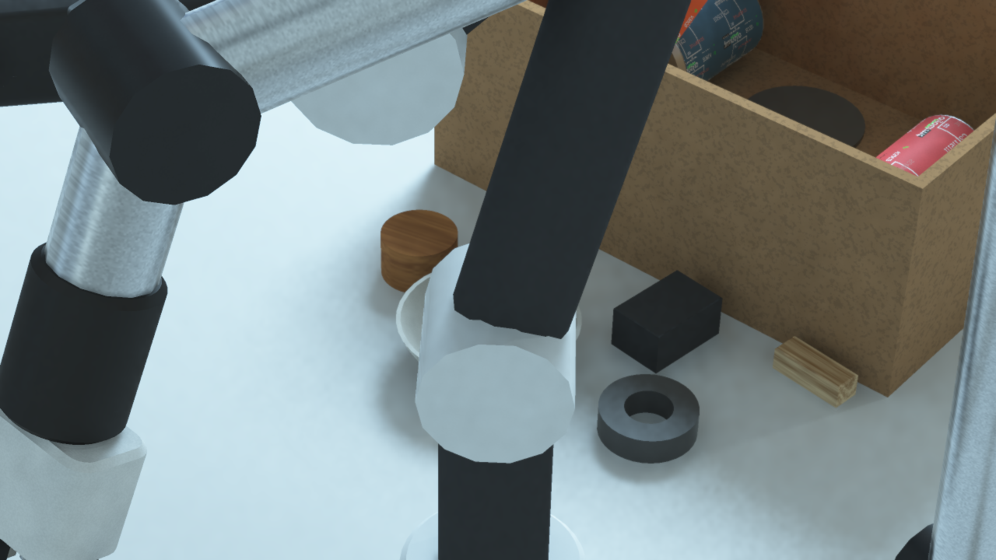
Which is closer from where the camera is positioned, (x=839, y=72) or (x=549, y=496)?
(x=549, y=496)

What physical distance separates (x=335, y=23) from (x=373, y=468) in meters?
0.68

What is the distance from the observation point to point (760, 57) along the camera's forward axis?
1.79 metres

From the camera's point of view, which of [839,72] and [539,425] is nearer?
[539,425]

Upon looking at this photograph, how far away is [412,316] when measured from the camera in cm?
149.0

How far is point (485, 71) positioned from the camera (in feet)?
5.19

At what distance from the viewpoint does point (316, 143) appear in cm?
168.9

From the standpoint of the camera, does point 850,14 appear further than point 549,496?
Yes

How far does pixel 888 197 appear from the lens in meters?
1.39

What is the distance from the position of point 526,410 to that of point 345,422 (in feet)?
0.98

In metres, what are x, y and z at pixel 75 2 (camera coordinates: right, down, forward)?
(-0.199, -0.131, 1.052)

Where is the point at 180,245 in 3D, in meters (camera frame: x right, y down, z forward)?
(-0.226, -0.025, 1.587)

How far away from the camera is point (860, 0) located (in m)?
1.71

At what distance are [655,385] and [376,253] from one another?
0.814 ft

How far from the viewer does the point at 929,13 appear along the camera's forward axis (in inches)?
65.69

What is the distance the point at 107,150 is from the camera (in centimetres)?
73.6

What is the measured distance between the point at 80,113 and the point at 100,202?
0.103ft
